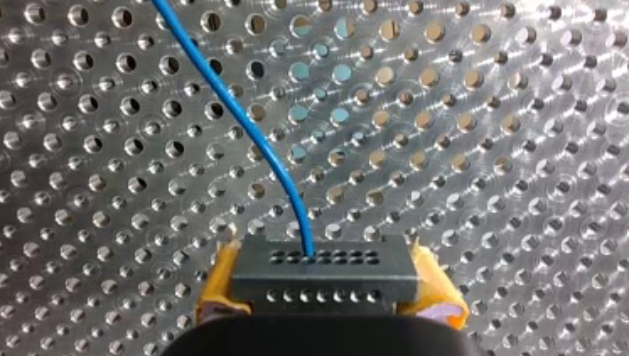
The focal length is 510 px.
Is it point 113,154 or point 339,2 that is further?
point 113,154

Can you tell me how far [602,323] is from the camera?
0.892 ft

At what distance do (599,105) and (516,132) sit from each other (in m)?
0.038

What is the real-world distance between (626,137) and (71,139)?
0.873 feet

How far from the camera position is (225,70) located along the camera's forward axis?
238mm

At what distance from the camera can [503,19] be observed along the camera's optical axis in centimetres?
22.5

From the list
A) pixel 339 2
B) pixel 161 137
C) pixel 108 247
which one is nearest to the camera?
pixel 339 2

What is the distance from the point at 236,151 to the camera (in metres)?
0.250

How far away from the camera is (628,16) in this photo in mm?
222

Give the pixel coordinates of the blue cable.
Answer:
(233, 108)

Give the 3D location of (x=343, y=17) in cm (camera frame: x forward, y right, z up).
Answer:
(22.8, 1.3, 7.1)

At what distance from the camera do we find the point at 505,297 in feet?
0.885

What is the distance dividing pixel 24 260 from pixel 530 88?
27.2 cm

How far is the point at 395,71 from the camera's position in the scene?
0.235m

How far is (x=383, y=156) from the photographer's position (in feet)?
0.813

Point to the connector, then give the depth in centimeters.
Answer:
[327, 267], 11.3 centimeters

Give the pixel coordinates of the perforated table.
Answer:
(547,140)

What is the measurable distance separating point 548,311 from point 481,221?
0.218 feet

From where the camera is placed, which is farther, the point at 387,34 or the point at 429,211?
the point at 429,211

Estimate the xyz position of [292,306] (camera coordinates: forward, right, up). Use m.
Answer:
(0.111, -0.005, -0.028)
